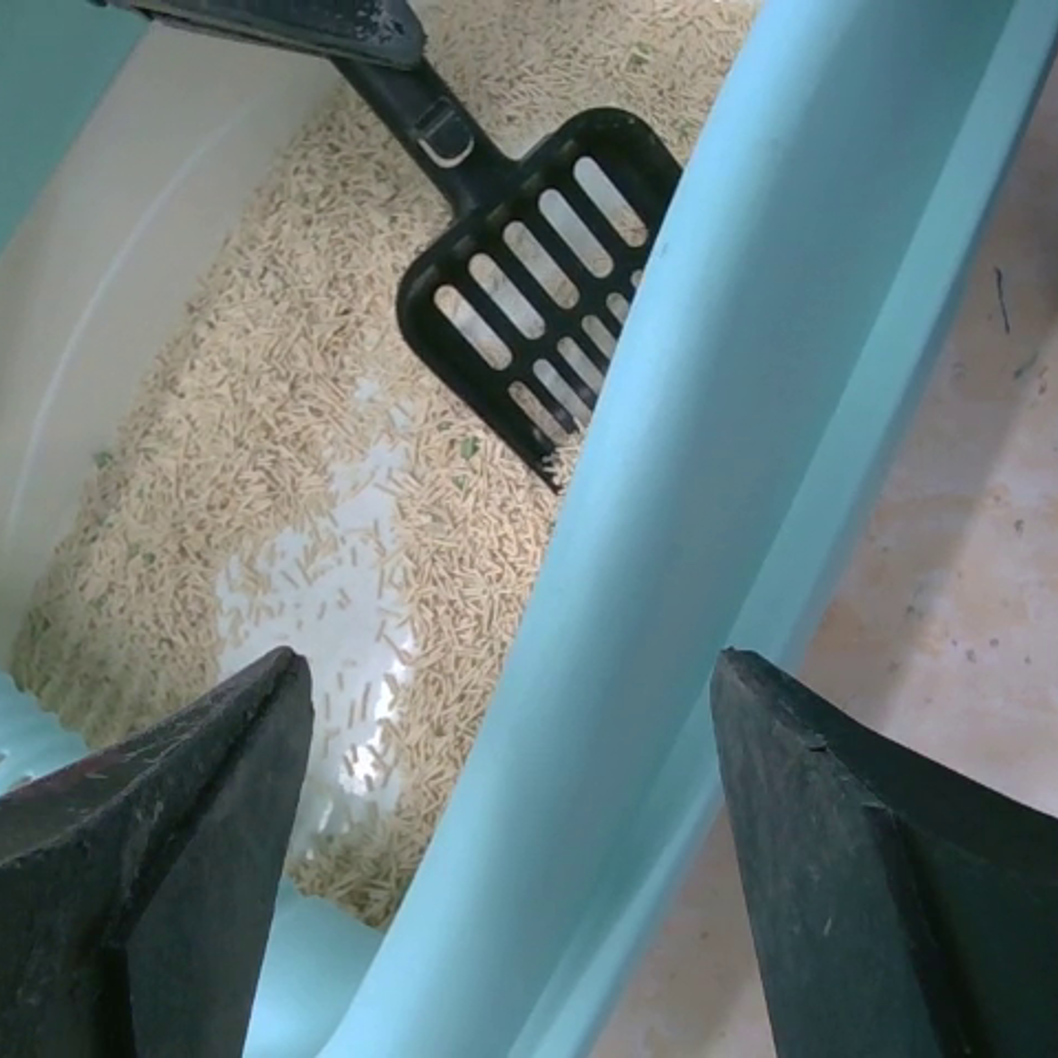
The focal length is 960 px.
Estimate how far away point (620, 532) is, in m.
0.185
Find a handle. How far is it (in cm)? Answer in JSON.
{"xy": [406, 98], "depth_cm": 27.5}
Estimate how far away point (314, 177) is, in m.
0.424
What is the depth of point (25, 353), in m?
0.381
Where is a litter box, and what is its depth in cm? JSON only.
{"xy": [89, 131], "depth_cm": 37.5}
